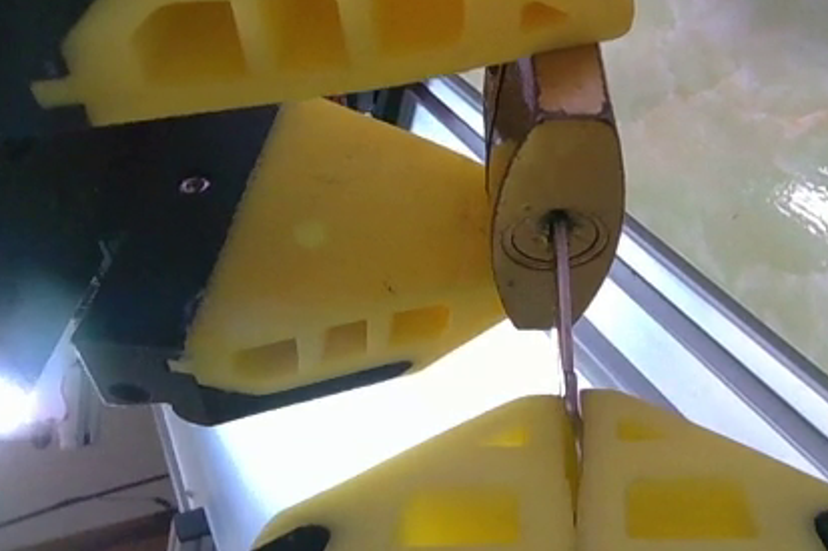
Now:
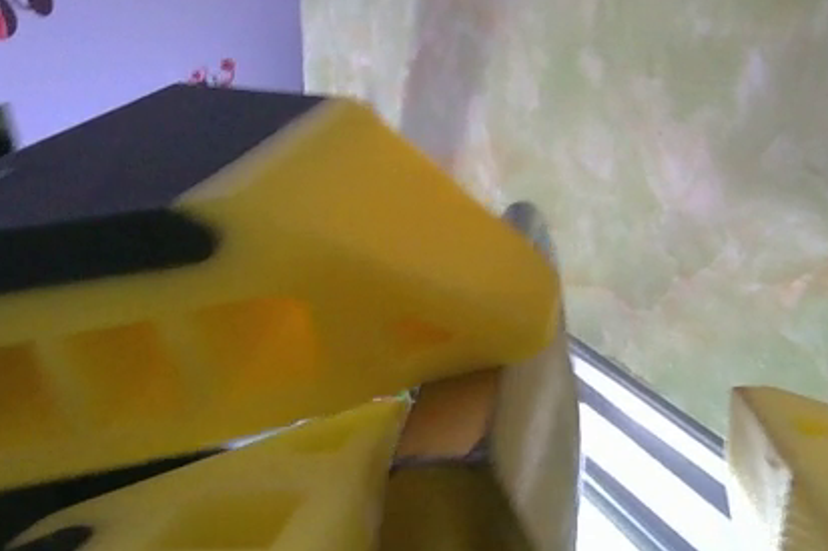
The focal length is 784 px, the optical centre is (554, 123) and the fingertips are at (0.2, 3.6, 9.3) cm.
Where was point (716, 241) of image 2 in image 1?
[728, 65]
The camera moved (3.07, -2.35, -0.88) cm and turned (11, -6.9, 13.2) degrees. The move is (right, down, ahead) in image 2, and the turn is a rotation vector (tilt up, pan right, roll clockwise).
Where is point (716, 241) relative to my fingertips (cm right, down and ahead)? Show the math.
Same point in image 1: (728, 65)
Lens distortion: small
Corrected for the turn = (728, 65) rotated by (-11, 6.9, -13.2) degrees = (828, 165)
Shift in x = 828 − 716 = 112 px
Pixels from centre = 828 − 554 = 274 px
Depth = (focal length × move right − pixels from centre × move ahead) ÷ shift = (784 × 3.07 − 274 × (-0.88)) ÷ 112 = (2406.88 − (-241.12)) ÷ 112 = 2648 ÷ 112 = 23.6 cm
Right of the camera = (x − centre x) × depth ÷ focal length = (716 − 554) × 23.6 ÷ 784 = 4.9 cm
Down from the camera = (y − centre y) × depth ÷ focal length = (241 − 123) × 23.6 ÷ 784 = 3.6 cm
Offset = (right, down, depth) − fingertips = (4.9, 3.6, 23.6) − (0.2, 3.6, 9.3) = (4.7, 0.0, 14.3) cm
Would the fingertips close on that exact spot? no
